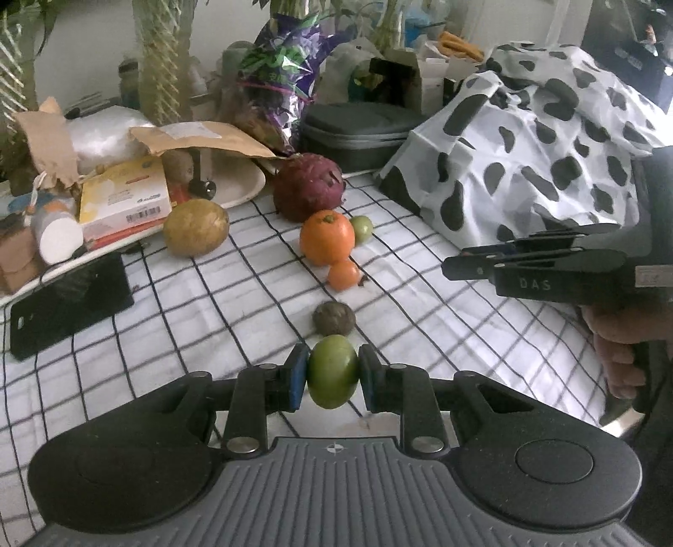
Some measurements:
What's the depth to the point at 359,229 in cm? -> That's 31.7 centimeters.
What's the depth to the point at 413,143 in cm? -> That's 37.2 centimeters.
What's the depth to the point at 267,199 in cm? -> That's 35.7 centimeters.
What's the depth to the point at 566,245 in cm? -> That's 18.1 centimeters.
